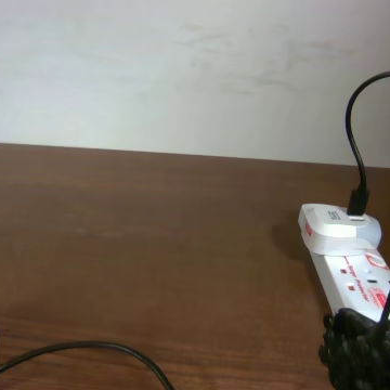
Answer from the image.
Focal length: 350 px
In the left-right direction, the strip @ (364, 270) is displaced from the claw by 0.187 m right.
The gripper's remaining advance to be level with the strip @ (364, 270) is 0.200 m.
